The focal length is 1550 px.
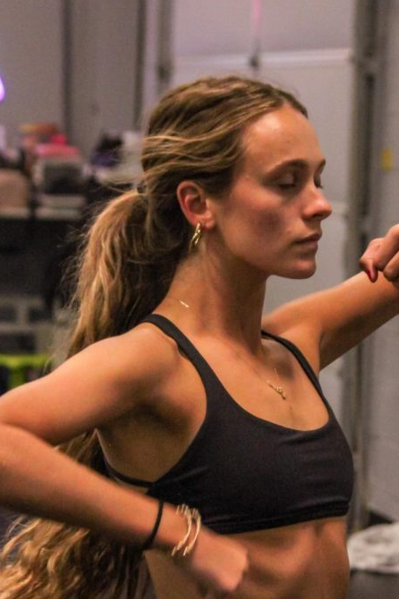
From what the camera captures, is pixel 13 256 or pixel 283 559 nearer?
pixel 283 559

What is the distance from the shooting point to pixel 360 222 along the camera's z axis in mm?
6546

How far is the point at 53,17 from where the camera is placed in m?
11.0

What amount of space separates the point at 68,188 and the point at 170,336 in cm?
816

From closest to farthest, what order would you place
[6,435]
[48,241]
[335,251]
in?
[6,435] → [335,251] → [48,241]

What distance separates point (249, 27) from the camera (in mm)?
7641

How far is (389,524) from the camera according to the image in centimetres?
653

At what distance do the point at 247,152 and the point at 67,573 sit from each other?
0.63 m

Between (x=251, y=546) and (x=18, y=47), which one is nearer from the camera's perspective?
(x=251, y=546)

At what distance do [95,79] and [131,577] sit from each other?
8942 millimetres

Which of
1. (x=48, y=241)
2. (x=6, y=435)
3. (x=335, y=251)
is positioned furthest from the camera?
(x=48, y=241)

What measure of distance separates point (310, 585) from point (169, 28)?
23.9 ft

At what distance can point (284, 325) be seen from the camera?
2.20 meters

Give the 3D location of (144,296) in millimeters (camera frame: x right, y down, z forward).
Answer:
(-73, -4, 2048)

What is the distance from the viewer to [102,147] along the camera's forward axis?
10.0m

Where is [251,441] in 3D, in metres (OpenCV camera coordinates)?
(0.06, 0.17, 1.86)

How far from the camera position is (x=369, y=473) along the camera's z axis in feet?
21.8

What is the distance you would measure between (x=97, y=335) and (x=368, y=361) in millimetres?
4675

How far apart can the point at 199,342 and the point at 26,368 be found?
24.6 feet

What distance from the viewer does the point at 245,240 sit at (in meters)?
1.92

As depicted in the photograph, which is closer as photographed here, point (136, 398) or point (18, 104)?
point (136, 398)

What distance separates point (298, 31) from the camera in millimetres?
7020

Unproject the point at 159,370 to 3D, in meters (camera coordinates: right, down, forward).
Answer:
(-0.05, 0.08, 1.82)
